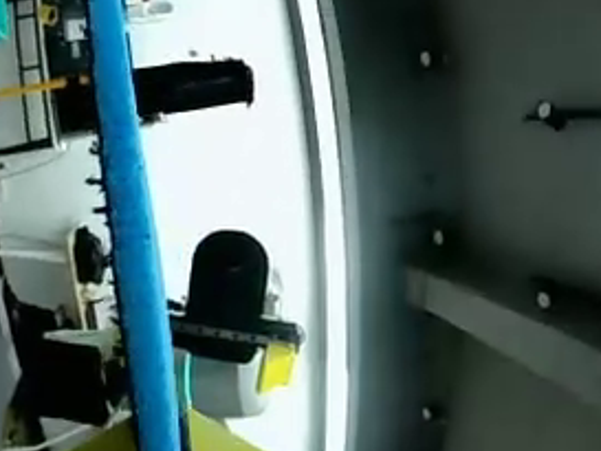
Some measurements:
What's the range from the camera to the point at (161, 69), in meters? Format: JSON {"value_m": 2.19}
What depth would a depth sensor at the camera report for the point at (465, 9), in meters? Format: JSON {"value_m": 2.72}
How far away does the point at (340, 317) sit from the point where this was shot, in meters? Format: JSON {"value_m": 3.44}
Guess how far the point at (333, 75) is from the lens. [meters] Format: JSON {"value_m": 3.10}
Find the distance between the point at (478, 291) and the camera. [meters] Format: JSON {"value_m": 2.70}
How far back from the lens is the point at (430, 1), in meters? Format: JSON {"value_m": 2.99}
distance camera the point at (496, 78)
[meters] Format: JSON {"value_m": 2.64}
